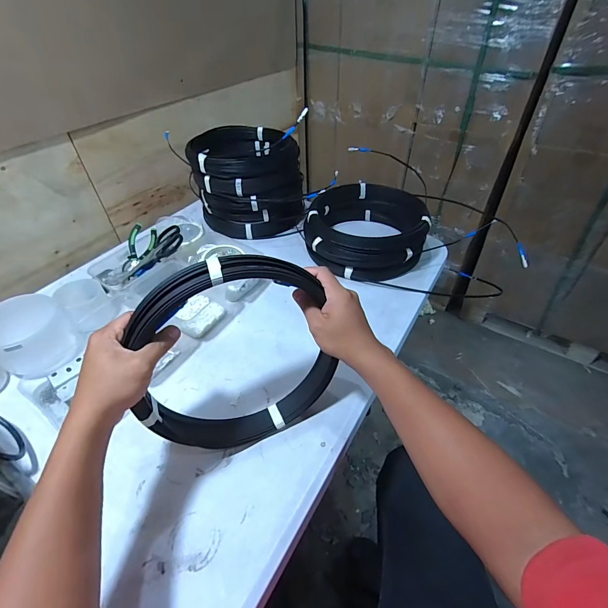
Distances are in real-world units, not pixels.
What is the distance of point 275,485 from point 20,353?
0.499 m

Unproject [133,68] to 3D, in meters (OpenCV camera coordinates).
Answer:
(-0.444, -0.613, 0.850)

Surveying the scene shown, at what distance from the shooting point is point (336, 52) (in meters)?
1.224

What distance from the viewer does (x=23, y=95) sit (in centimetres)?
68.6

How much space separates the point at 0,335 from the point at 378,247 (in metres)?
0.700

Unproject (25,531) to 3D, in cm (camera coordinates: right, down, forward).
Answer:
(-22.4, 18.3, 26.3)

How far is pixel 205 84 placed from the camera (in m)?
1.045

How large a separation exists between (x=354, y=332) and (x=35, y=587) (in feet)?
1.160

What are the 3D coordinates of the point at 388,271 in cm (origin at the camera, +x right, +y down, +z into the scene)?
(18.7, -7.1, 71.9)

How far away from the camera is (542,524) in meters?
0.303

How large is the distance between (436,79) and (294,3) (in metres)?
0.594

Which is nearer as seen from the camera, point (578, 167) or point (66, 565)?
point (66, 565)

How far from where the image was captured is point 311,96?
138.9 cm

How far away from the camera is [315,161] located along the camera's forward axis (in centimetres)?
155.7

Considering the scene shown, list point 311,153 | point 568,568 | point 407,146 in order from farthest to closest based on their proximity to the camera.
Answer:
point 311,153
point 407,146
point 568,568

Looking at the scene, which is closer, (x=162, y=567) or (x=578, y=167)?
(x=162, y=567)

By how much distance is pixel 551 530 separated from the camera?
0.299 meters

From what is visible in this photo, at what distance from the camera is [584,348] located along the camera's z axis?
4.437 ft

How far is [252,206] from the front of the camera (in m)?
0.796

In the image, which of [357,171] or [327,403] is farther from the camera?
[357,171]

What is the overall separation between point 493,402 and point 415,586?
0.964 metres

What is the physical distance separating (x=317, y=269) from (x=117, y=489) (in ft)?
1.331

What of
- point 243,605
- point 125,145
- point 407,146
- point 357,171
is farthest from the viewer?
point 357,171
